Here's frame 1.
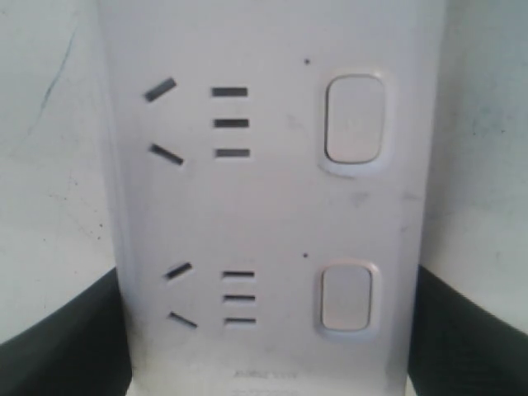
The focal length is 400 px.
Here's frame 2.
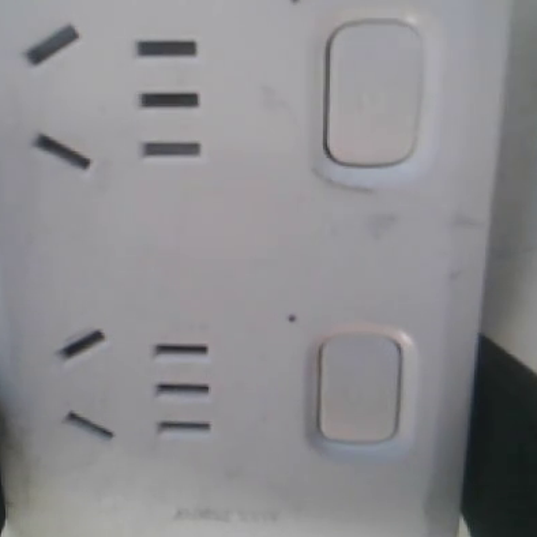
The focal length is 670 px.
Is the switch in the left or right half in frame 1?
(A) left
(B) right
B
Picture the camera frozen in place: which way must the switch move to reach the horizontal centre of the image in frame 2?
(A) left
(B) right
A
